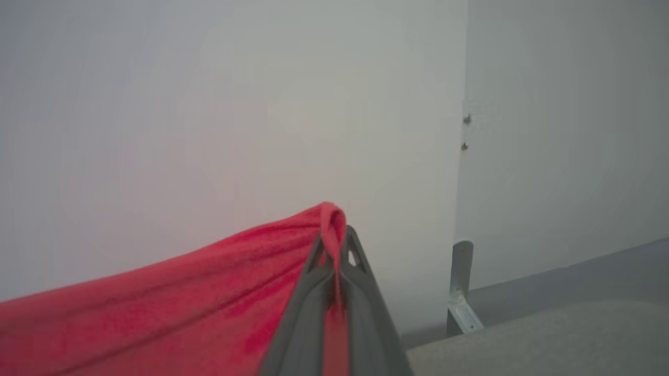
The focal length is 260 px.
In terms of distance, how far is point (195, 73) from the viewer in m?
0.28

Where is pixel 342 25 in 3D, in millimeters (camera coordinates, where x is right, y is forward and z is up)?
(11, 294, 184)

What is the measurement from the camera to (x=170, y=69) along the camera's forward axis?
269 millimetres

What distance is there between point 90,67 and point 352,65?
278mm

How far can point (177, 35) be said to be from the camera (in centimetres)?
26.4

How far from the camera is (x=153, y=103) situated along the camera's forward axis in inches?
10.83

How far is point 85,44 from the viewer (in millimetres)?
250

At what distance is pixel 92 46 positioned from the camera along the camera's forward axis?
25.1 cm

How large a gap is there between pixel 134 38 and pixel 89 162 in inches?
5.72

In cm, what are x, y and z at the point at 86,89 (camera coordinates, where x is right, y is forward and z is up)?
(-25.8, 26.0, 10.1)

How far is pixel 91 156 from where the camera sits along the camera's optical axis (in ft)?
0.92

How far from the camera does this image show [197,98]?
0.28m

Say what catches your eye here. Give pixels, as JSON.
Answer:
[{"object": "metal bracket", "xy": [461, 308]}]
